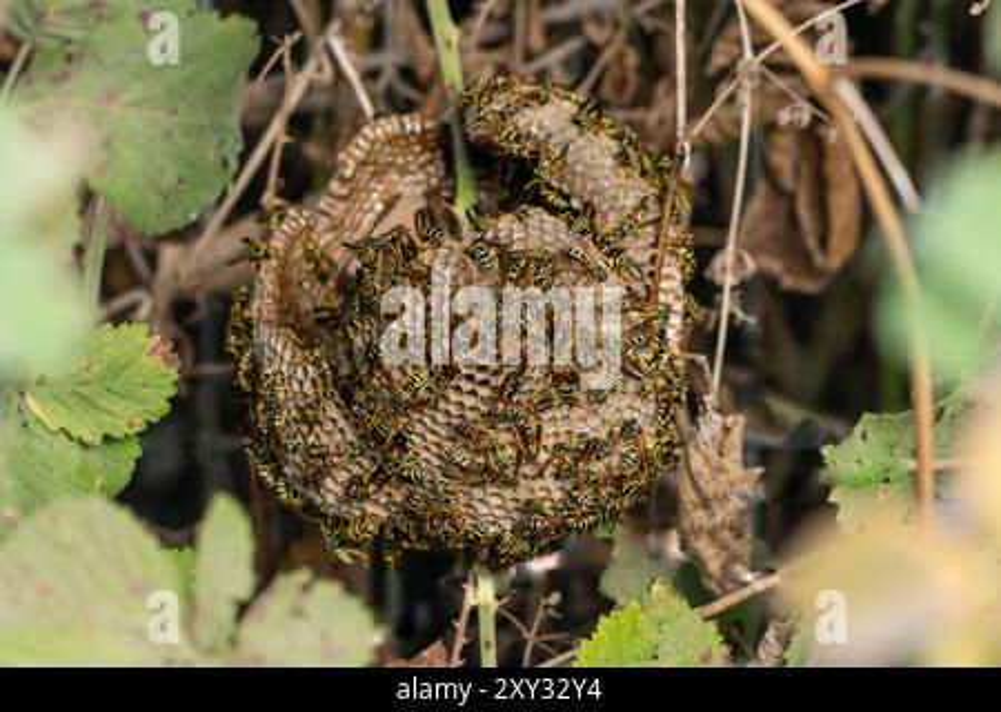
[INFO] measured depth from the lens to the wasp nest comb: 71.1 cm
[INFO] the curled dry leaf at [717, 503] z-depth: 80.5 cm
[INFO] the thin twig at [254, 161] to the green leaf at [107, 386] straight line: 11.5 cm
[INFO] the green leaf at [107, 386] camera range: 76.4 cm
